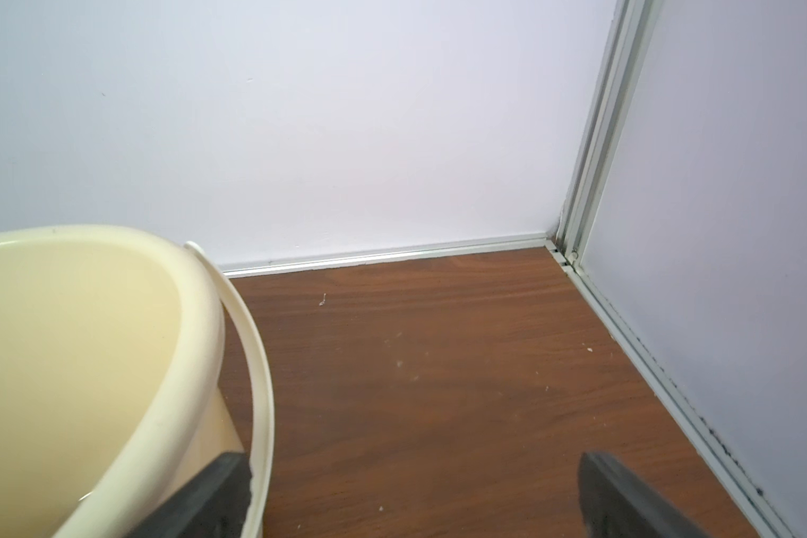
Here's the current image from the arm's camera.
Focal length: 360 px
Tell the distance of the fingers tips to the cream plastic bucket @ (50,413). In cm, please.
24.0 cm.
